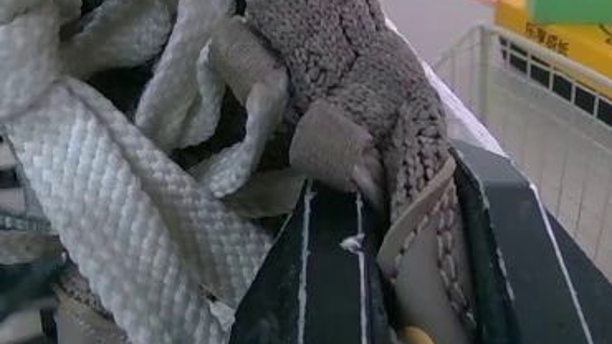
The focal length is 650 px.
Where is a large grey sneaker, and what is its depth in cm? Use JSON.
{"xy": [301, 55], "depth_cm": 8.6}
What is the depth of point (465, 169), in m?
0.078
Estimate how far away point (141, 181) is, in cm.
8.4
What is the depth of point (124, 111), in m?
0.096
